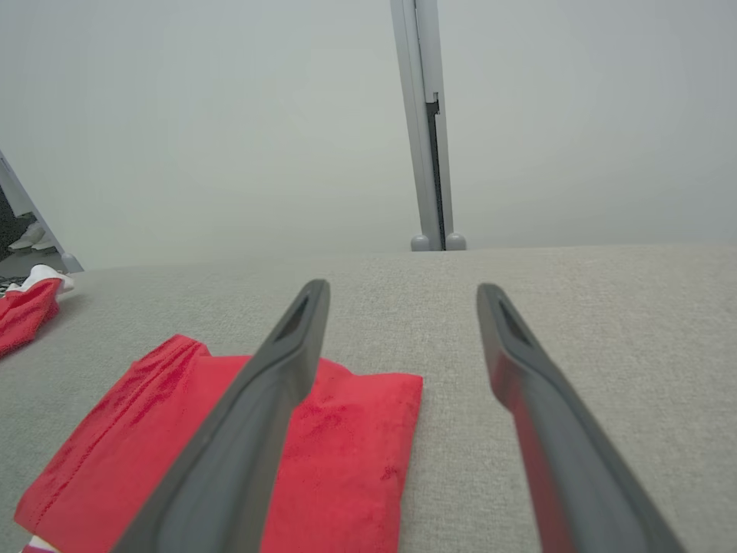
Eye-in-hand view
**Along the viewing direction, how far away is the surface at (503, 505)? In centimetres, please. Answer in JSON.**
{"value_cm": 19}

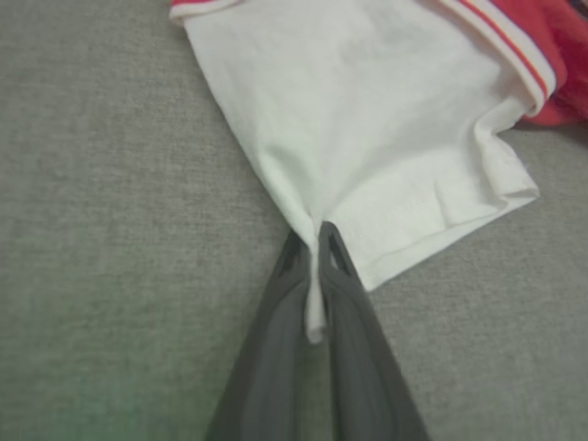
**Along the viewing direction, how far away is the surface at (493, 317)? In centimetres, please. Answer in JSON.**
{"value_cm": 10}

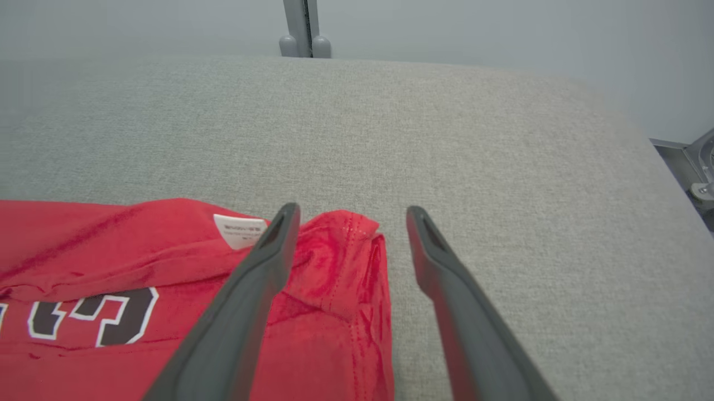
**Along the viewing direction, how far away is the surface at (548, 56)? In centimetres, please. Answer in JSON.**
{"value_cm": 54}

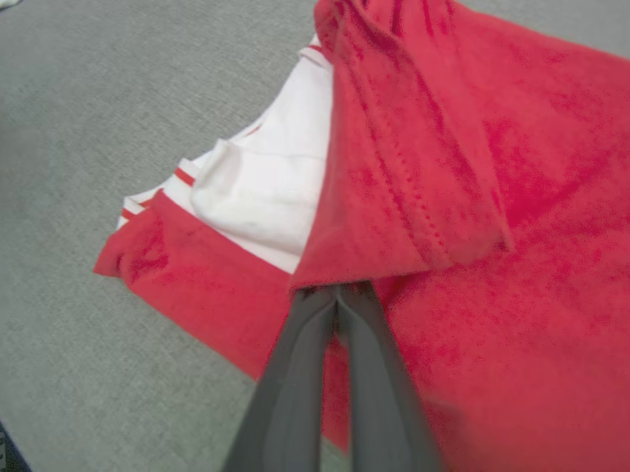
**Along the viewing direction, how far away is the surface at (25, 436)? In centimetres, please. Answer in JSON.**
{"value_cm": 14}

